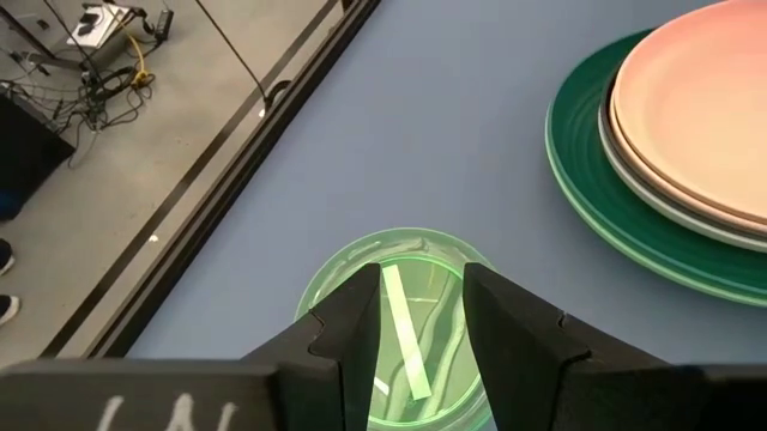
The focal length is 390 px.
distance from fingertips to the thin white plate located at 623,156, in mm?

201 millimeters

